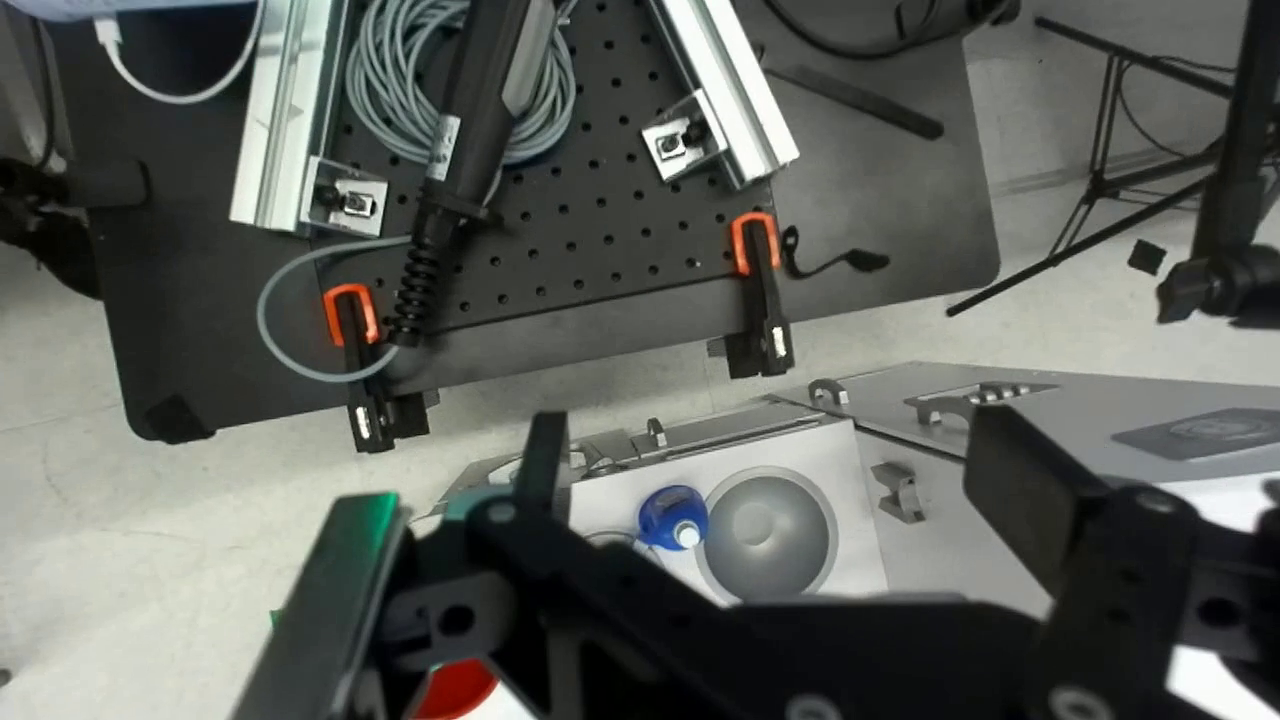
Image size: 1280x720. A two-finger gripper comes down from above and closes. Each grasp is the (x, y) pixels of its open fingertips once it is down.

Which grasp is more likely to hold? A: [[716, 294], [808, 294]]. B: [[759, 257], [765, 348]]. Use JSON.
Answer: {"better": "A", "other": "too_narrow"}

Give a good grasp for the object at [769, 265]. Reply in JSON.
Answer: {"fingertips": [[733, 299], [788, 290]]}

